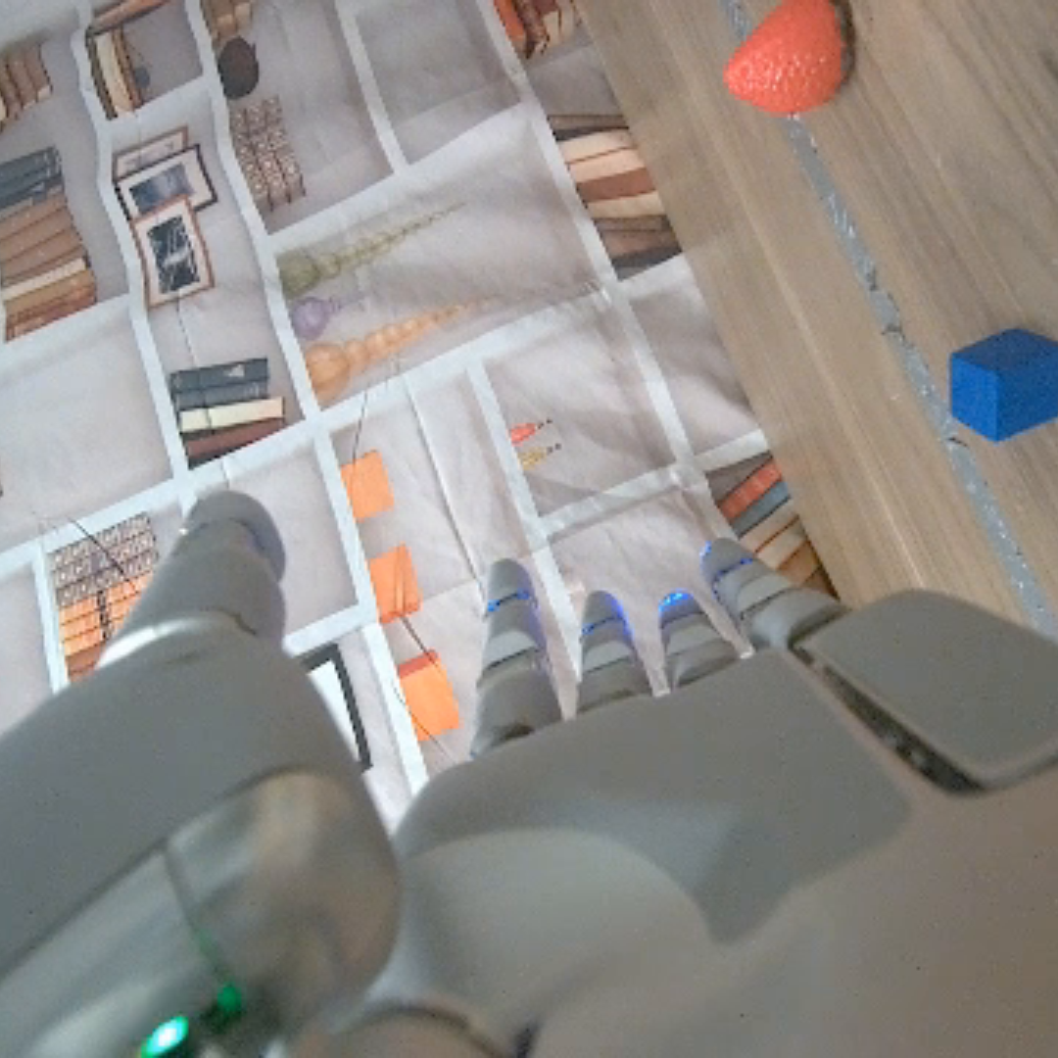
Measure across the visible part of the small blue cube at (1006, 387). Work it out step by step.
Real span: about 3.7 cm
Edges: (1006, 330), (1006, 439)
Apparent span = 439 - 330 = 109 px
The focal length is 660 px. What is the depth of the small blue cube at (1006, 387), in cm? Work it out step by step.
Distance = focal length * real span / apparent span = 660 * 3.7 / 109 = 22.4 cm
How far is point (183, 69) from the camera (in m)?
0.743
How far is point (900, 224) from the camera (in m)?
0.286
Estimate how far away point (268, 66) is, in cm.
72.8
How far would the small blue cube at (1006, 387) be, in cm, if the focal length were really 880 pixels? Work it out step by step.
Distance = focal length * real span / apparent span = 880 * 3.7 / 109 = 29.9 cm
